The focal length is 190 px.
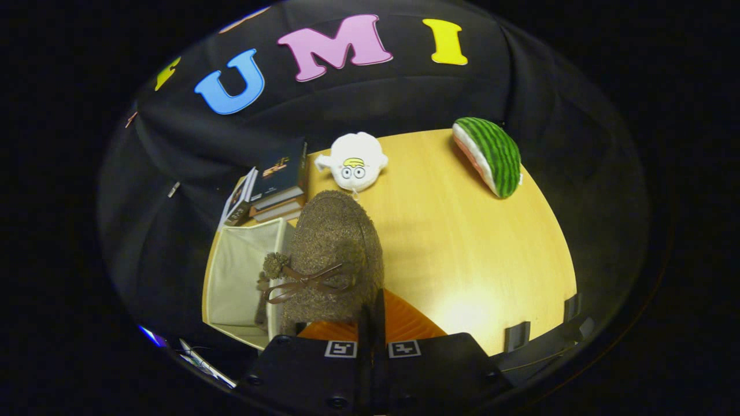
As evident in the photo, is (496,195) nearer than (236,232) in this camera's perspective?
No

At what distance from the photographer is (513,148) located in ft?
1.12

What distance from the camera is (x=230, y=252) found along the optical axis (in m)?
0.34

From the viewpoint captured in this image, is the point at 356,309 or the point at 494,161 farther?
the point at 494,161

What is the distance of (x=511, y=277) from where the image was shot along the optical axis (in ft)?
0.99

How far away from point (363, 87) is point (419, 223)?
1.924ft

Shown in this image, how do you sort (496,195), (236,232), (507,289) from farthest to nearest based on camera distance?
(496,195) > (236,232) > (507,289)

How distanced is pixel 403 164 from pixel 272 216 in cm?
42.9

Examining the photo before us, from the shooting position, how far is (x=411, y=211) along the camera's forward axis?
17.78 inches

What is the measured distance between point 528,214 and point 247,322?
0.75 m

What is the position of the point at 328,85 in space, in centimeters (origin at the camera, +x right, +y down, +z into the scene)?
(-16.8, -53.5, 51.2)

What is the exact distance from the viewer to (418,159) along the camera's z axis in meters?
0.55

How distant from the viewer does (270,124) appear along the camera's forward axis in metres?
0.60

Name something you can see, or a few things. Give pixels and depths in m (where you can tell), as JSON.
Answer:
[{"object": "fuzzy brown shoe", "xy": [332, 260]}, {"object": "white plush toy", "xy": [352, 162], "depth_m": 0.459}, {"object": "pale wooden bench", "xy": [462, 242], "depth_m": 0.376}, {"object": "watermelon-slice plush", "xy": [491, 155], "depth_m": 0.360}, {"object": "open cream fabric box", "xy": [237, 277], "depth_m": 0.337}]

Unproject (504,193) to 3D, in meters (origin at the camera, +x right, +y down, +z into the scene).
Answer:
(0.321, -0.061, 0.388)

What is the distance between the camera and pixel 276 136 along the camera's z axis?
0.66 metres

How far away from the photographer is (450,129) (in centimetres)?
62.2

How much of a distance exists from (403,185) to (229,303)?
0.56 m
